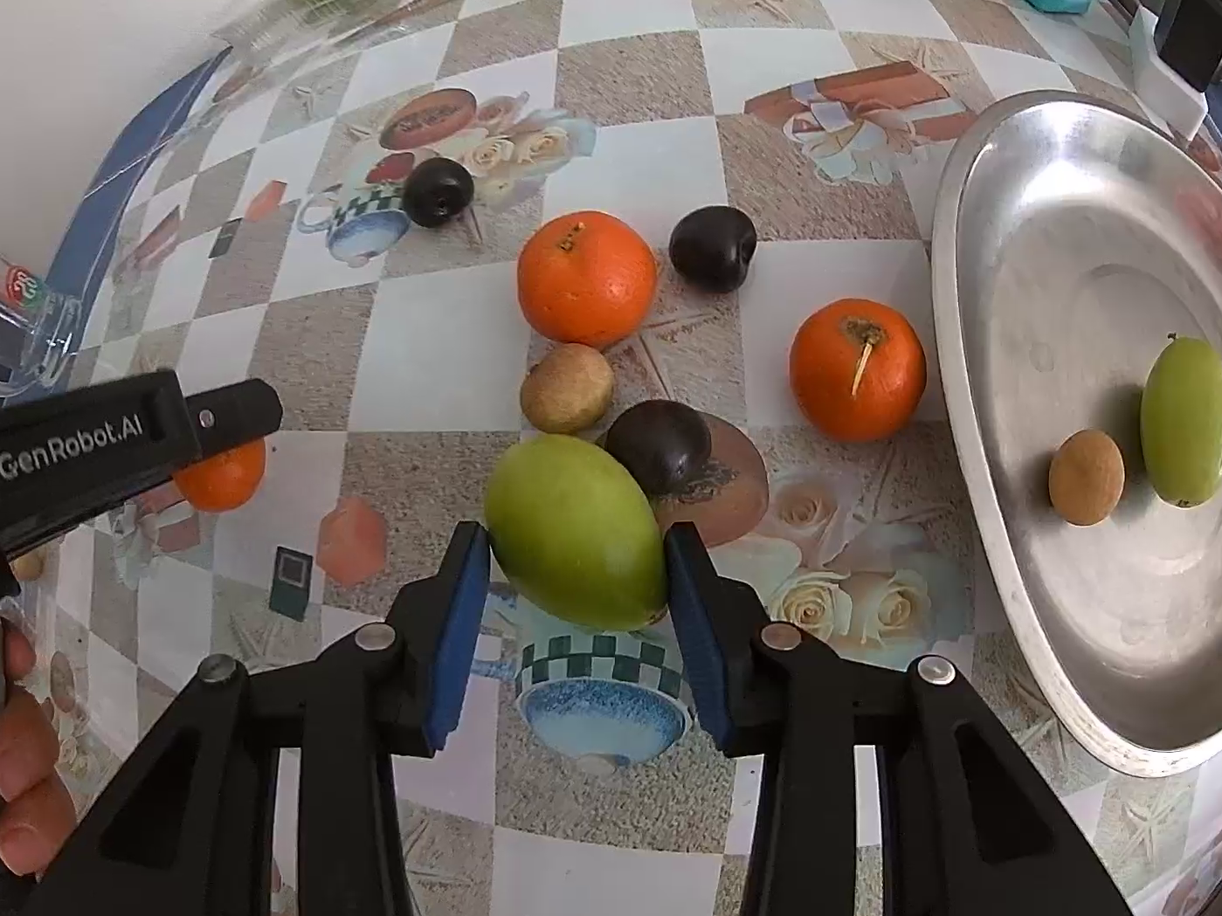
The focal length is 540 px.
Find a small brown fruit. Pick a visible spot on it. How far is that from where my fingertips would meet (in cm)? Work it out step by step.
Where the fingertips would meet: at (575, 547), depth ≈ 12.9 cm
Small brown fruit: at (565, 392), depth ≈ 13.8 cm
Forward = object depth − fingertip depth = 13.8 − 12.9 = 0.9 cm
Right of the fingertips ≈ -0.2 cm
Down from the fingertips ≈ -3.8 cm
Distance = √(forward² + right² + down²) = √(0.9² + (-0.2)² + (-3.8)²) = 3.9 cm
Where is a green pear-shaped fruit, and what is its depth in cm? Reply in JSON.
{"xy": [575, 538], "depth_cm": 10.2}
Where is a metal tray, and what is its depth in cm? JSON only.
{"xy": [1026, 317], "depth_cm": 12.3}
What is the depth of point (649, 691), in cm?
12.4
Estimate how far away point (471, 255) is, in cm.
18.7
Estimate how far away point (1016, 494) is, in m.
0.109
